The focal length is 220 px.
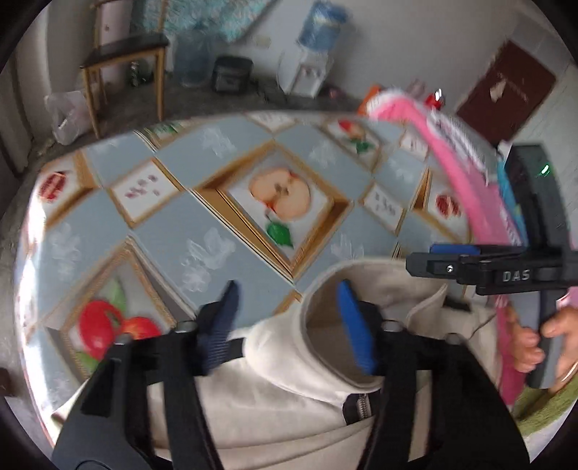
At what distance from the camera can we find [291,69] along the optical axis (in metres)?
1.258

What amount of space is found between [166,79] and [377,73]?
1704 millimetres

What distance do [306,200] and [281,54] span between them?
1605mm

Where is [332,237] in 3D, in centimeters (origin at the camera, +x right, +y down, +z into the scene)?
(4.3, 0.7, 22.8)

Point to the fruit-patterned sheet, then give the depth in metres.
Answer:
(202, 224), 0.189 metres

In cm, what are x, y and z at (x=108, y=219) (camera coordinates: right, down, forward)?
(-17.1, -1.0, 15.7)

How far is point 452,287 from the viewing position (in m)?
0.245

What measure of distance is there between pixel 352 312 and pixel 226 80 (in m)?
1.376

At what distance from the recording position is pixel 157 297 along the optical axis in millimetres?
146

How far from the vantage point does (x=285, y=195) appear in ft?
0.773

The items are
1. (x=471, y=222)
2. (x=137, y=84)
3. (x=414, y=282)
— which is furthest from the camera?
(x=137, y=84)

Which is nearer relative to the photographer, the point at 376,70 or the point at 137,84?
the point at 137,84

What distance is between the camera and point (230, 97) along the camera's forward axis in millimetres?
1126

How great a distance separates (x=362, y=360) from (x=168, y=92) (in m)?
1.482

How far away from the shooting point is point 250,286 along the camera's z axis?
176 mm

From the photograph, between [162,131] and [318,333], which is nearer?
[318,333]

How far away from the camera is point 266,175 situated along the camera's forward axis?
0.791 feet

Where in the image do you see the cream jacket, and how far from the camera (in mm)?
(289, 404), 126 mm

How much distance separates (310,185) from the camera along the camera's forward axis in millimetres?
255
